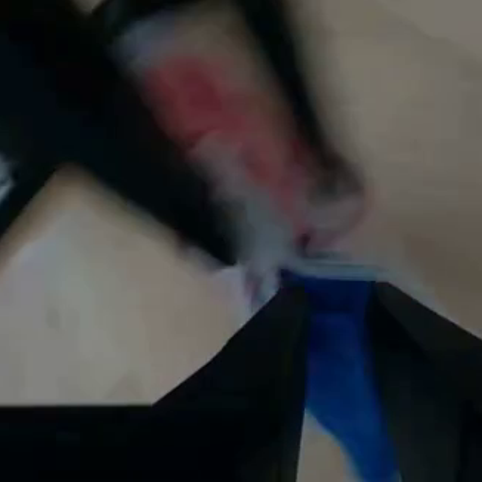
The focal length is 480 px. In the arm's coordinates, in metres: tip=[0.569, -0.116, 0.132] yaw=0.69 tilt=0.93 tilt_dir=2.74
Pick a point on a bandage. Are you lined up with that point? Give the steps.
Bandage: pixel (337, 357)
Where the gripper would land if it went straight down: (340, 303)
Offset right in the picture: about -0.002 m
Offset up in the picture: about -0.012 m
Picture right, in the arm's axes = (cos(yaw), sin(yaw)) = (cos(0.69), sin(0.69)) = (0.771, 0.637)
Picture up, in the arm's axes = (-sin(yaw), cos(yaw)) = (-0.637, 0.771)
Move = offset right * picture right + offset up * picture up = -0.002 * (0.771, 0.637) + (-0.012) * (-0.637, 0.771) = (0.006, -0.011) m
Goal = tip + move = (0.569, -0.116) + (0.006, -0.011) = (0.575, -0.127) m
Length of the move = sqrt(0.006^2 + (-0.011)^2) = 0.013 m
Lined up (within 0.02 m)? 0.013 < 0.02, so yes
